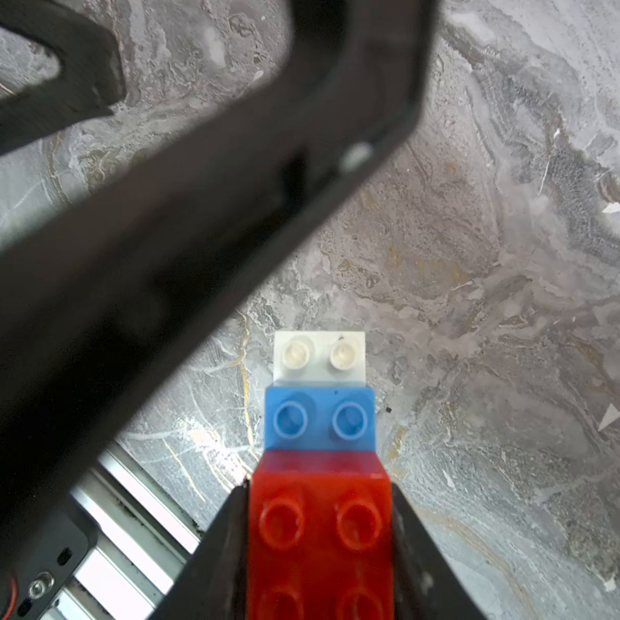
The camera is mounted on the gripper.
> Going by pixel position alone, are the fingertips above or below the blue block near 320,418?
Below.
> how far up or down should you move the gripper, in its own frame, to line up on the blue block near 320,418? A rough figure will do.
2 cm up.
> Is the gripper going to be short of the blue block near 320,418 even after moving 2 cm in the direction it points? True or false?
False.
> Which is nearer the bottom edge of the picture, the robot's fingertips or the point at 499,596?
The point at 499,596.
